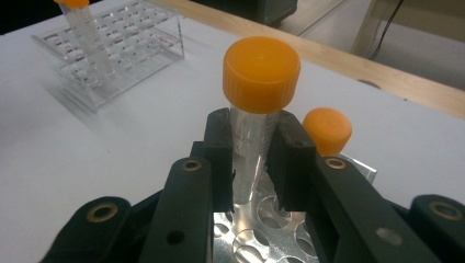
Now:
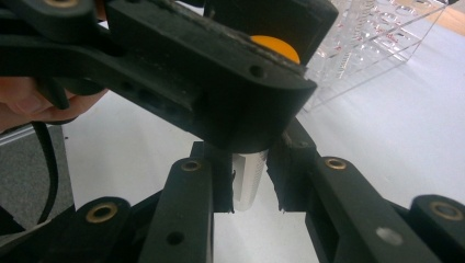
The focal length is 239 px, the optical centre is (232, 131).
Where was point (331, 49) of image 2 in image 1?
[72, 55]
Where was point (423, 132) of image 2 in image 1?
[185, 103]
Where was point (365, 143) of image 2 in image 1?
[138, 122]
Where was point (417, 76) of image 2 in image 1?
[189, 64]
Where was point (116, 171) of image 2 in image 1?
out of view
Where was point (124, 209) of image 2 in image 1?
on the gripper
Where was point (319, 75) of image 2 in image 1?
[77, 77]
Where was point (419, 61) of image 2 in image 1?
[191, 54]
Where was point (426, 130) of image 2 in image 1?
[187, 102]
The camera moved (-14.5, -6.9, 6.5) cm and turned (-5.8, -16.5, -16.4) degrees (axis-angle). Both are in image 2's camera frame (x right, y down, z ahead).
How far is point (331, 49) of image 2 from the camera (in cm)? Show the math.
Match in image 1: (72, 55)
Lens distortion: small
Corrected for the turn = (72, 55) rotated by (5.8, 16.5, 16.4) degrees = (180, 9)
Disparity in x = 180 − 331 = -151 px
Pixels from centre = 180 − 232 = -52 px
Depth = (focal length × move right − pixels from centre × move ahead) ÷ disparity = (239 × (-14.5) − (-52) × 6.5) ÷ (-151) = (-3465.5 − (-338)) ÷ (-151) = -3127.5 ÷ (-151) = 20.7 cm
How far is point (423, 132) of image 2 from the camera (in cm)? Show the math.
Match in image 1: (185, 103)
Lens distortion: small
Corrected for the turn = (185, 103) rotated by (5.8, 16.5, 16.4) degrees = (267, 76)
Disparity in x = 267 − 423 = -156 px
Pixels from centre = 267 − 232 = 35 px
Depth = (focal length × move right − pixels from centre × move ahead) ÷ disparity = (239 × (-14.5) − 35 × 6.5) ÷ (-156) = (-3465.5 − 227.5) ÷ (-156) = -3693 ÷ (-156) = 23.7 cm
